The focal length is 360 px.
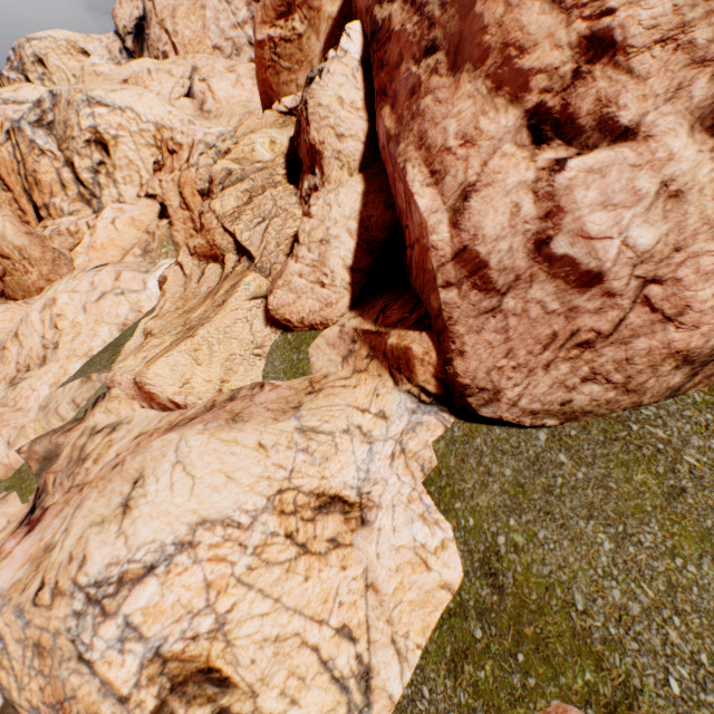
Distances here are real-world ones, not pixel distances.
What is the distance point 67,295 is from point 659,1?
13.2 metres

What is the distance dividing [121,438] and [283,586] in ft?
15.6

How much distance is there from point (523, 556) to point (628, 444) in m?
1.51

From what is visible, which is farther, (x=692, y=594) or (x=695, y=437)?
(x=695, y=437)

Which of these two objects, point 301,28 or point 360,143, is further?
point 301,28

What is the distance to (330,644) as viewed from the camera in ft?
11.7

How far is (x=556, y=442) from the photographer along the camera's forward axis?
3834 mm

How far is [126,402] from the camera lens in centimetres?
714

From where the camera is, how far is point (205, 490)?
12.0 feet

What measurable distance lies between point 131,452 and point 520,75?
7.08 m

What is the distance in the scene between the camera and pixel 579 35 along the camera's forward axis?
3.24 metres

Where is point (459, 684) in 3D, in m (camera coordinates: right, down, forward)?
(0.99, 3.17, 3.45)

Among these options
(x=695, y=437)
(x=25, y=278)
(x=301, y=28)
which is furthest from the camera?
(x=25, y=278)

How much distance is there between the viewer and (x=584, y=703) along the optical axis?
9.79 ft

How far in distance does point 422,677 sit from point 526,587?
4.72ft

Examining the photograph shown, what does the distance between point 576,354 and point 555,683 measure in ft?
9.76

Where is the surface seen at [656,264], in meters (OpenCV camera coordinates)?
(2.69, -0.83, 3.20)

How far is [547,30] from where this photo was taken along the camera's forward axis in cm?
341

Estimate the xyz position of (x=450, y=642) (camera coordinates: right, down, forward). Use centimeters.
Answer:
(95, 290, 363)

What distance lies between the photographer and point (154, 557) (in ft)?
10.5

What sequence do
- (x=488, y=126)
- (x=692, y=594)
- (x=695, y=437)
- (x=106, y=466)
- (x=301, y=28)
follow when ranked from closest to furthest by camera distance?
(x=692, y=594)
(x=695, y=437)
(x=488, y=126)
(x=106, y=466)
(x=301, y=28)

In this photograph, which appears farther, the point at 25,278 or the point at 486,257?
the point at 25,278

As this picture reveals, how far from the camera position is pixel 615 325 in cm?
347
